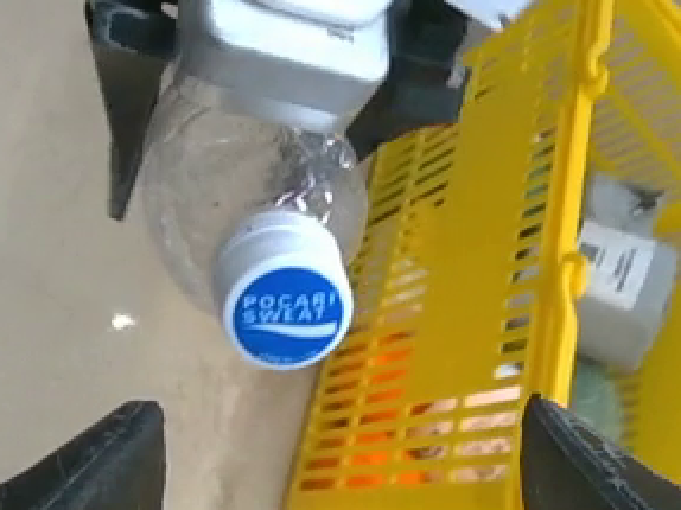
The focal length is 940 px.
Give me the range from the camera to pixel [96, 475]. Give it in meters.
0.109 meters or so.
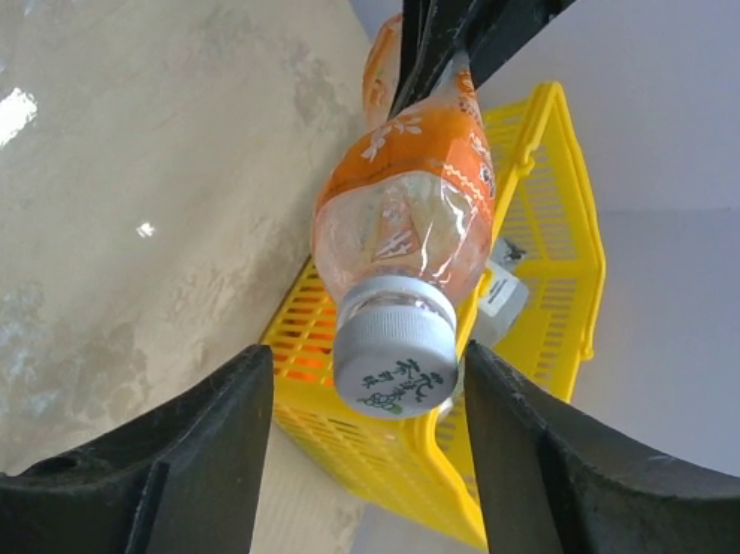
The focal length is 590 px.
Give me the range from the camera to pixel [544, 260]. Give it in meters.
0.835 meters or so.
